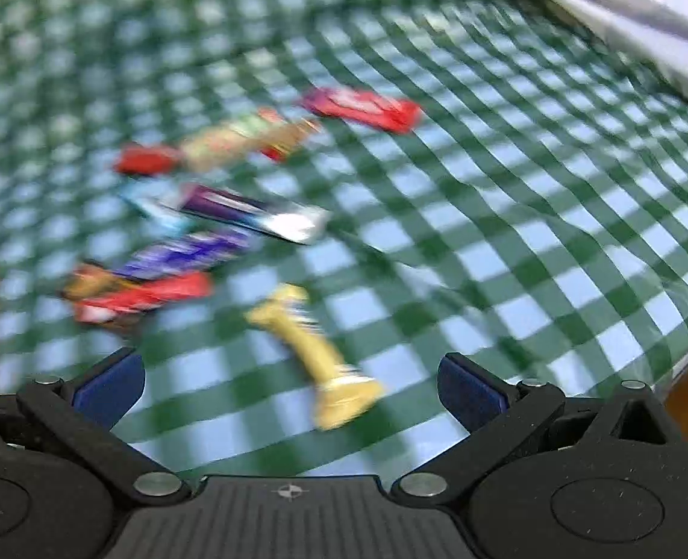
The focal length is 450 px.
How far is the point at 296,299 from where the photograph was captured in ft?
1.063

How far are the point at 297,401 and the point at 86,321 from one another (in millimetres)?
189

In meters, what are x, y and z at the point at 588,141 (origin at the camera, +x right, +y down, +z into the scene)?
(0.279, -0.147, 0.436)

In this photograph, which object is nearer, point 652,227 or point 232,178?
point 652,227

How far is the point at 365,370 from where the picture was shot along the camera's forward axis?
29.1cm

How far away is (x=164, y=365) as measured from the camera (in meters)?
0.303

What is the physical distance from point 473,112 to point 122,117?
1.512 ft

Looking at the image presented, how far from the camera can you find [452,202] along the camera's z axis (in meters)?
0.389

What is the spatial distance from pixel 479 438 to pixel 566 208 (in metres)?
0.360

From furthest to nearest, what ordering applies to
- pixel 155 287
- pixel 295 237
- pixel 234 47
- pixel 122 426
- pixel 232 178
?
pixel 234 47 > pixel 232 178 > pixel 295 237 > pixel 155 287 > pixel 122 426

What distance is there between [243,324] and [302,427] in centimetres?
9.4

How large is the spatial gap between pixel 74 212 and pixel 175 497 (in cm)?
47.5

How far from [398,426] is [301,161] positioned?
290mm

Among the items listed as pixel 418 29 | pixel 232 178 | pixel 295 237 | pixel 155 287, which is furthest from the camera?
pixel 418 29

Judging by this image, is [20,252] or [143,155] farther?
[143,155]

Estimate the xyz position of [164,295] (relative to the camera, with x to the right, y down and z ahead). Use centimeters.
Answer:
(-13.8, 1.4, 33.0)

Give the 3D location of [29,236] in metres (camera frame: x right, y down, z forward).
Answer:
(-0.348, -0.043, 0.414)

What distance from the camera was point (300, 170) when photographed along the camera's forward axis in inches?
17.31

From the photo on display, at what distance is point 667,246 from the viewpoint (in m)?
0.330

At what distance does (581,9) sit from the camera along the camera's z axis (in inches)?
22.22

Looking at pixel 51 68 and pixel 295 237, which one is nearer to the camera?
pixel 295 237

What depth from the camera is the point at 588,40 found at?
0.586 m

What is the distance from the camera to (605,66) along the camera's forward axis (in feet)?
1.780
